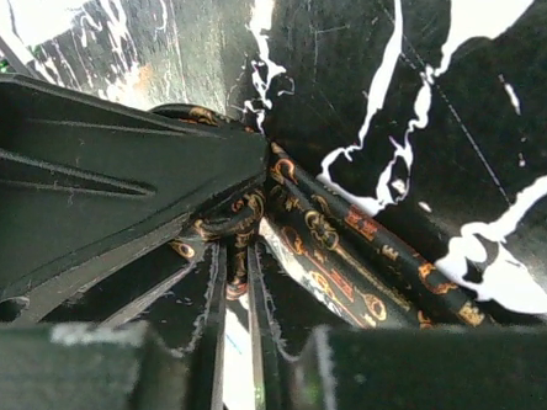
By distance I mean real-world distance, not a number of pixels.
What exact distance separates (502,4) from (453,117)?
0.89 inches

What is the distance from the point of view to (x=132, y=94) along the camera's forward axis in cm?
23.4

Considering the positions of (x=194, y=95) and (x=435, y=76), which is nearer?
(x=435, y=76)

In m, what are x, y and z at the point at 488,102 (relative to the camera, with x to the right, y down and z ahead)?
(0.035, -0.017, 0.079)

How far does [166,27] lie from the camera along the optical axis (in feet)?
0.52

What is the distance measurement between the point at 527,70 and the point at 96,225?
106 millimetres

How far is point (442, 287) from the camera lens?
115 mm

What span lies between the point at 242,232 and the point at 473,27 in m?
0.09

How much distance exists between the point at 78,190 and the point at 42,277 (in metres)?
0.03

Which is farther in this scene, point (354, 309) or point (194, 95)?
point (194, 95)

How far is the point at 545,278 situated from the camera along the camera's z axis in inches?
3.63

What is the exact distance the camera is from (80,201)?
132mm

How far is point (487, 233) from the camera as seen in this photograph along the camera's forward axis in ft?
0.32

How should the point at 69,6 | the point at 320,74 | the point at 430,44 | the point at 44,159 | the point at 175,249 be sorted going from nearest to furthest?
the point at 430,44 < the point at 320,74 < the point at 44,159 < the point at 175,249 < the point at 69,6

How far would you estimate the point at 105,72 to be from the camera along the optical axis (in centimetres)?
25.0

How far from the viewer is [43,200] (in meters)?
0.13

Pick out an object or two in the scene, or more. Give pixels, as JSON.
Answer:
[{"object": "tie", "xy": [338, 249]}]

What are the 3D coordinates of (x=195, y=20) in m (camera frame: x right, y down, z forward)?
(-0.023, -0.055, 0.139)
